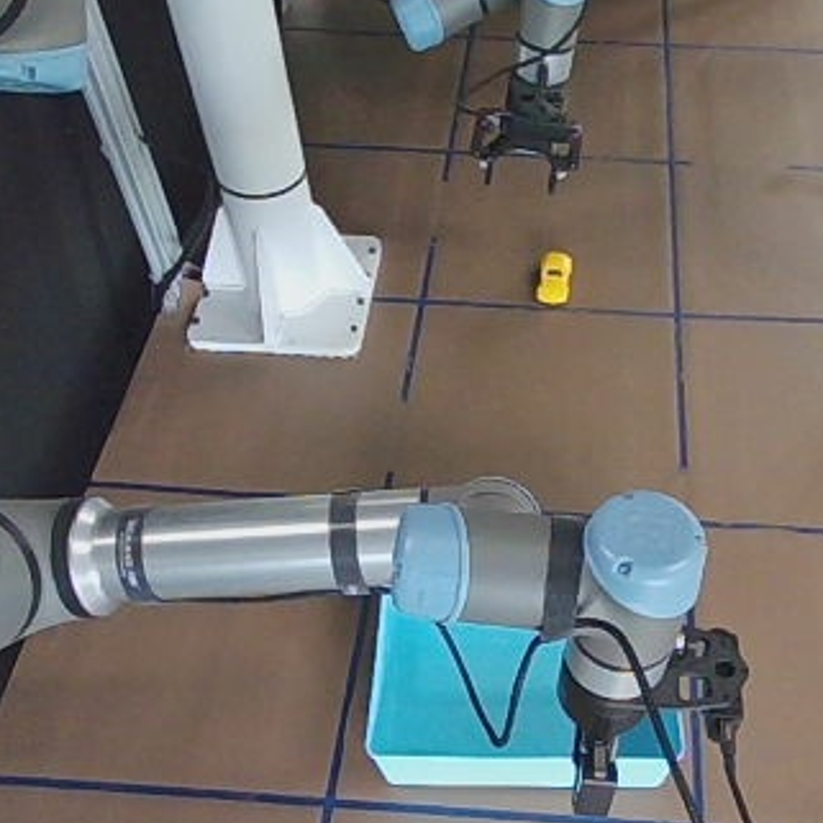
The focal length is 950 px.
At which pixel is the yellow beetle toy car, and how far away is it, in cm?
(555, 280), 147.0 cm
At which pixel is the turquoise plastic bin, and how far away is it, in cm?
(452, 706), 107.3 cm
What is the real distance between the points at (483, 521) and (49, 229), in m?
1.012
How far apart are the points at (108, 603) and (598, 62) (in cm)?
160.0
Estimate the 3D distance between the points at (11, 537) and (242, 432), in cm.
66.8
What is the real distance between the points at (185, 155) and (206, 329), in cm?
24.9
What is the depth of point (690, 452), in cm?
130.9
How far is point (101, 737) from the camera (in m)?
1.069
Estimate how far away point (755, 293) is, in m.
1.495
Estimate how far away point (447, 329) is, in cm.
144.8
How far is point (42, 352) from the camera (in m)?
1.315
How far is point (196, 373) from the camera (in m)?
1.396
